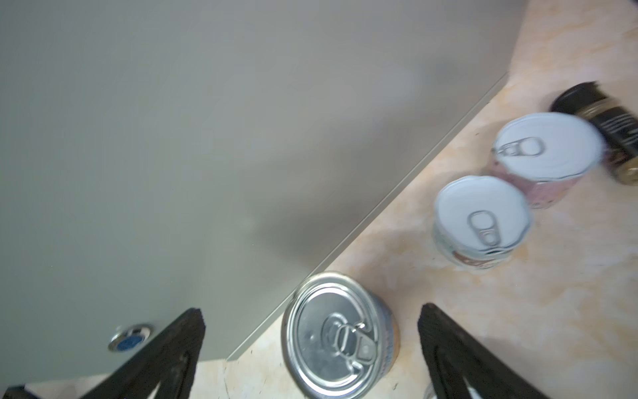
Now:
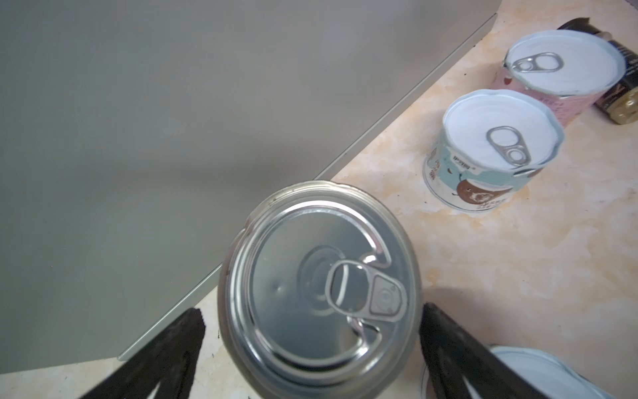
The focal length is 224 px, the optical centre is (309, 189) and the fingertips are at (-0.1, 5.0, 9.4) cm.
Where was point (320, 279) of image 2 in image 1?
[332, 334]
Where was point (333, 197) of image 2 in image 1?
[341, 283]
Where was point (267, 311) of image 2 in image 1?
[305, 349]
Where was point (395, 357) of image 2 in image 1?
[367, 384]
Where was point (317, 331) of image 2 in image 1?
[330, 365]
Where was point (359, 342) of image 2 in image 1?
[348, 374]
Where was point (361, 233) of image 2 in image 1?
[355, 308]
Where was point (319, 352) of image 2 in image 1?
[329, 376]
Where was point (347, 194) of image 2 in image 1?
[348, 282]
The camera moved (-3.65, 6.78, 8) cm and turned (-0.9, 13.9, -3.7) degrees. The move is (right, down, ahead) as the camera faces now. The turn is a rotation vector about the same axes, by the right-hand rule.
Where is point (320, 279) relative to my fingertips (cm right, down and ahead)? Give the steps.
In image 1: (332, 334)
Lens distortion: small
Without the rotation = (332, 334) rotated by (0.9, -13.9, 3.7) degrees = (268, 330)
Shift in x = 268 - 320 = -52 px
Pixels from centre = 268 - 309 = -41 px
Depth = (focal length · move right - pixels from centre · move ahead) / shift = (224 · (-3.65) - (-41) · 8) / (-52) = (-817.6 - (-328)) / (-52) = -489.6 / (-52) = 9.4 cm
Right of the camera ≈ 0.4 cm
Down from the camera ≈ 3.6 cm
From the fingertips = (right, down, depth) - fingertips = (0.4, 3.6, 9.4) - (-0.1, 5.0, 9.4) = (0.5, -1.4, 0.0) cm
Between the fingers? maybe
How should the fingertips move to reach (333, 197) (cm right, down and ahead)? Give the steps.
In image 1: (341, 283)
Lens distortion: small, but non-square pixels can throw off triangulation
Estimated depth ≈ 9.9 cm
Right of the camera = (x - centre x) · depth / focal length = (333 - 309) · 9.9 / 224 = 1.1 cm
Down from the camera = (y - centre y) · depth / focal length = (197 - 189) · 9.9 / 224 = 0.4 cm
From the fingertips = (right, down, depth) - fingertips = (1.1, 0.4, 9.9) - (-0.1, 5.0, 9.4) = (1.2, -4.6, 0.5) cm
Between the fingers? no
